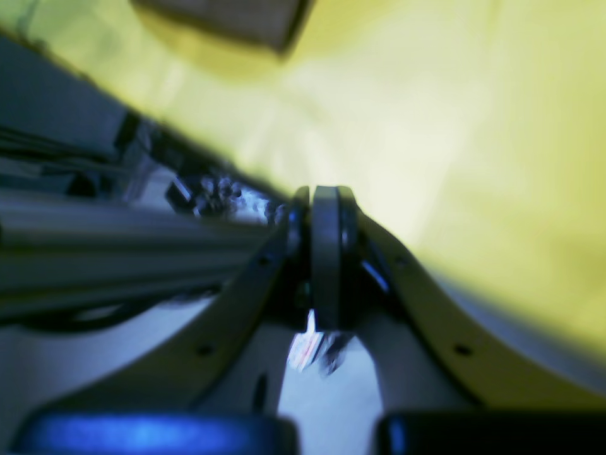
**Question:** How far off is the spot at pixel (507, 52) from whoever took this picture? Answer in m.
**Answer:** Around 0.198 meters

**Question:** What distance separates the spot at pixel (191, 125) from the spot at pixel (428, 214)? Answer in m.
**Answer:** Around 0.194 meters

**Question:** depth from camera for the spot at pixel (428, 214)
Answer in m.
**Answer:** Around 0.211 meters

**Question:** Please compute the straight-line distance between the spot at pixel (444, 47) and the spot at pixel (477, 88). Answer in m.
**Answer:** Around 0.034 meters

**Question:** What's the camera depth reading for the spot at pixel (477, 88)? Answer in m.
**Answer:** Around 0.203 meters

